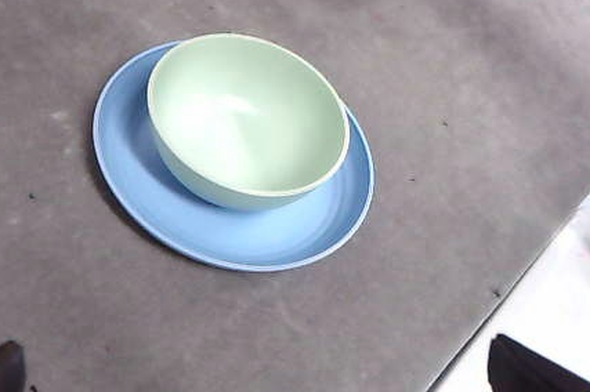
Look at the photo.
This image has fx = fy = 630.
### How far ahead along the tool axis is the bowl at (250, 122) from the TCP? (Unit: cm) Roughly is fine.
~36 centimetres

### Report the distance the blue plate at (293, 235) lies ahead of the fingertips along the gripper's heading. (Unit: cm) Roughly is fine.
~29 centimetres

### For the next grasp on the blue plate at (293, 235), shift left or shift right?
Right

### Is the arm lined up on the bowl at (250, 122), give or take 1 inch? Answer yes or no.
No

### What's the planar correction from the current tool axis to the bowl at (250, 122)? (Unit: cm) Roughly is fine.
1 centimetre to the left, 4 centimetres down

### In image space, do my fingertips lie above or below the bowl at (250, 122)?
Below

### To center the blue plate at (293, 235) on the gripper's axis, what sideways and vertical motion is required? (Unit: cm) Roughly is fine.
2 centimetres to the right, 10 centimetres down

